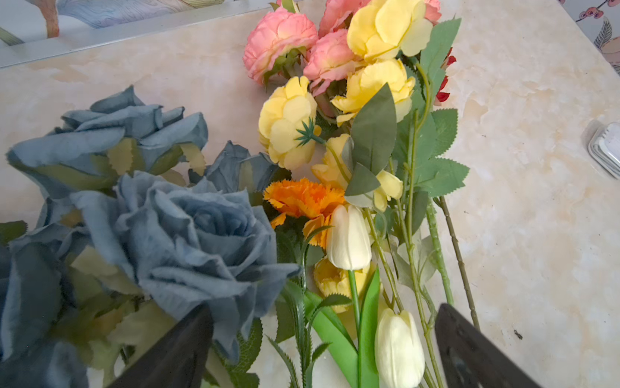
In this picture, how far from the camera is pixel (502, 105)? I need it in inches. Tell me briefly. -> From the viewpoint of this photo, pixel (502, 105) is 12.0in away.
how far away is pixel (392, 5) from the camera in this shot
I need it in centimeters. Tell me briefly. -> The distance between the lens and pixel (392, 5) is 15.0cm.
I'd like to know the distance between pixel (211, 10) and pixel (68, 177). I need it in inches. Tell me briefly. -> The real-world distance between pixel (211, 10) and pixel (68, 177) is approximately 9.9in.
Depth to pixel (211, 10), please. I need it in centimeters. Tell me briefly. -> In this image, the depth of pixel (211, 10) is roughly 29.4cm.
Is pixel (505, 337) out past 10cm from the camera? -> yes
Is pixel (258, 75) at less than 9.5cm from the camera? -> no
